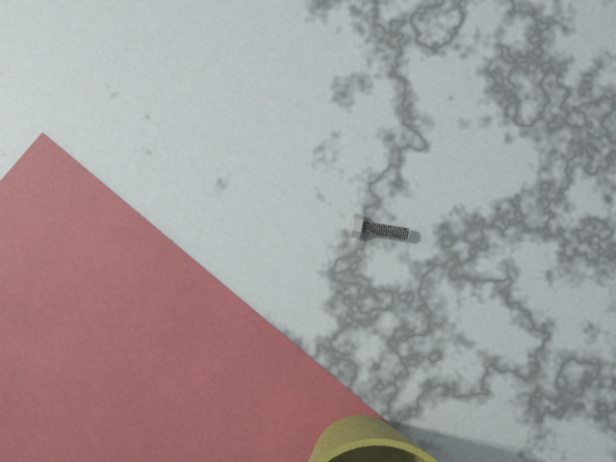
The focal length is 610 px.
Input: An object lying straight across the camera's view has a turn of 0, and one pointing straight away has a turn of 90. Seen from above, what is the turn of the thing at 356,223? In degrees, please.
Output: roughly 9°
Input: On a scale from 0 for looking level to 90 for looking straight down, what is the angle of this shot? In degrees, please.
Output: roughly 87°
